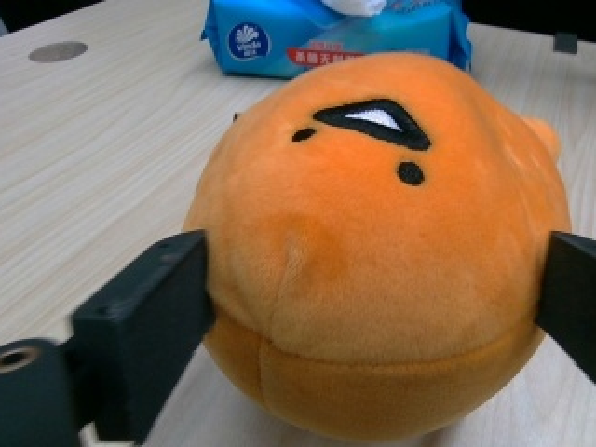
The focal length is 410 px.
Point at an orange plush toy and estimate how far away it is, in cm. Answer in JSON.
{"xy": [379, 209], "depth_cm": 7.5}
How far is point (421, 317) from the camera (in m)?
0.07
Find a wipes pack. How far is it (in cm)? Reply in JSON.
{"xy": [276, 38], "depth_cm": 30.9}
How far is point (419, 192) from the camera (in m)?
0.08
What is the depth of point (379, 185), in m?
0.08
